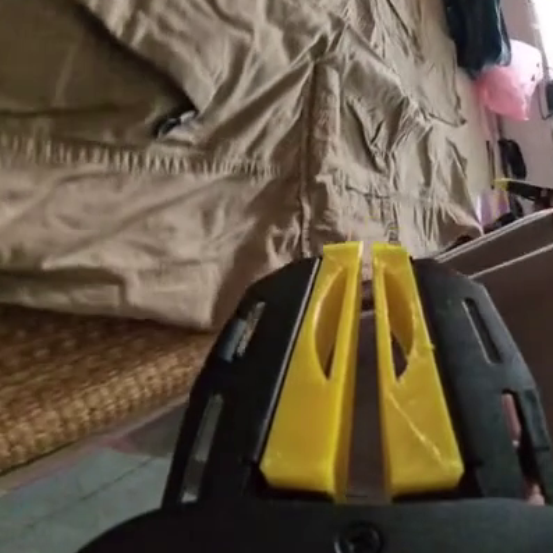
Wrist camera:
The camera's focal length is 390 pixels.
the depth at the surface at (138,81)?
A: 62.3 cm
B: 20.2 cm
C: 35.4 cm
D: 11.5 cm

B

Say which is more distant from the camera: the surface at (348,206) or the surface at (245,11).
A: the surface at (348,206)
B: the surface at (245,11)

A

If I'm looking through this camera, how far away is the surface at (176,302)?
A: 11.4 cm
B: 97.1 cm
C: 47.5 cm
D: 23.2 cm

D

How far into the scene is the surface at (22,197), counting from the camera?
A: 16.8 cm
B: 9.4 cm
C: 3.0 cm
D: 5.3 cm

A

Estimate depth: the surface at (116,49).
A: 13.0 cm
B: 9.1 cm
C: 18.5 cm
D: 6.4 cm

C

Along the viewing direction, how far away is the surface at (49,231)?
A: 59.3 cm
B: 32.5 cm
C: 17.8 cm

C

